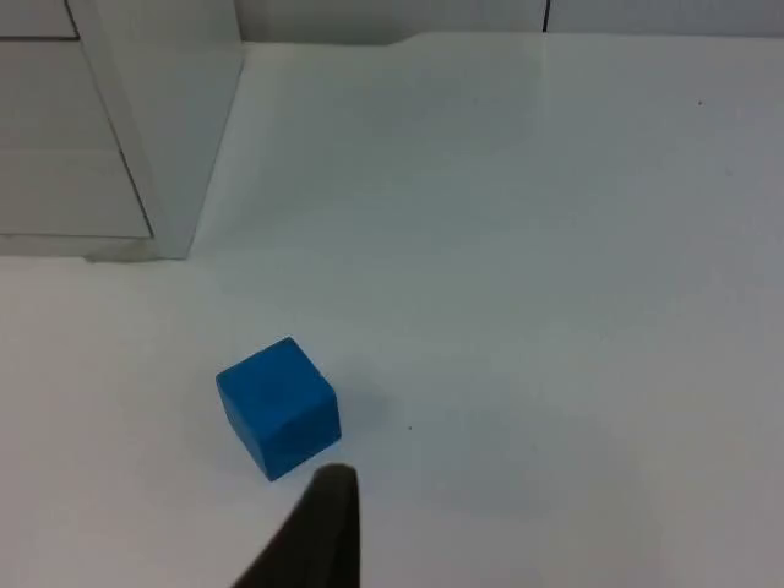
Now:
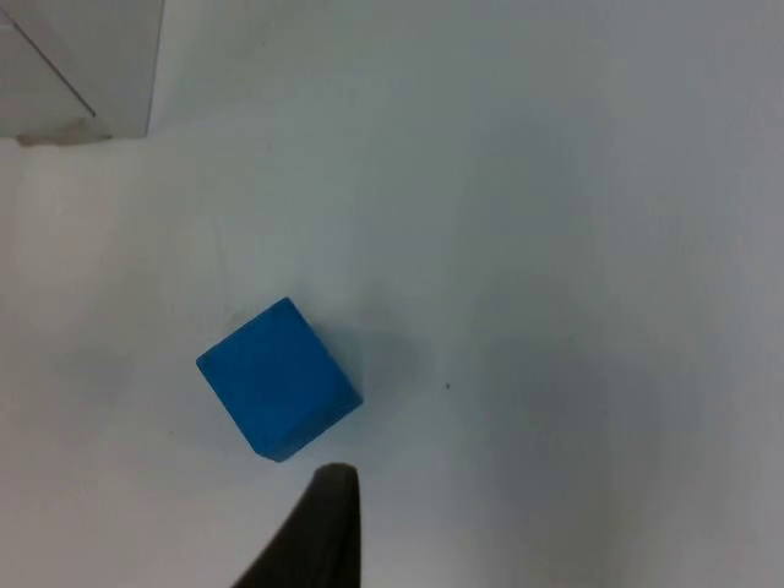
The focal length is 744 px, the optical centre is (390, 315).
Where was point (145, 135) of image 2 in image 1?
[186, 258]
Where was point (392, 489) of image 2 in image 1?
[363, 503]
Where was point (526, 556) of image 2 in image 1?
[474, 556]
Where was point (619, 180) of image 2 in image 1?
[539, 295]
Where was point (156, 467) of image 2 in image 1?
[164, 486]
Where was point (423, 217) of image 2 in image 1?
[393, 314]
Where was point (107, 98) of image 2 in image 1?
[166, 219]
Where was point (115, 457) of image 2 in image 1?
[130, 478]
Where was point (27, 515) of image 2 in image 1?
[46, 523]
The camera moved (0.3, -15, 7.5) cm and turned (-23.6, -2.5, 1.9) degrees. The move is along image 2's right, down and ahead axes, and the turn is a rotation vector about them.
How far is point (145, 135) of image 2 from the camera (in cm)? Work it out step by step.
Same point in image 1: (186, 258)
Lens distortion: small
With the camera's turn undone = (186, 258) rotated by (23.6, 2.5, -1.9) degrees = (190, -70)
Shift in y = -70 - 135 = -205 px
Pixels from centre = -70 - 315 = -385 px
Depth = (focal length * move down - pixels from centre * move ahead) / shift = (744 * (-15) - (-385) * 7.5) / (-205) = (-11160 - (-2887.5)) / (-205) = -8272.5 / (-205) = 40.4 cm
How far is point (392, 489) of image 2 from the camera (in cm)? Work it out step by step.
Same point in image 1: (363, 503)
Lens distortion: small
With the camera's turn undone = (363, 503) rotated by (23.6, 2.5, -1.9) degrees = (397, 192)
Shift in y = 192 - 489 = -297 px
Pixels from centre = 192 - 315 = -123 px
Depth = (focal length * move down - pixels from centre * move ahead) / shift = (744 * (-15) - (-123) * 7.5) / (-297) = (-11160 - (-922.5)) / (-297) = -10237.5 / (-297) = 34.5 cm
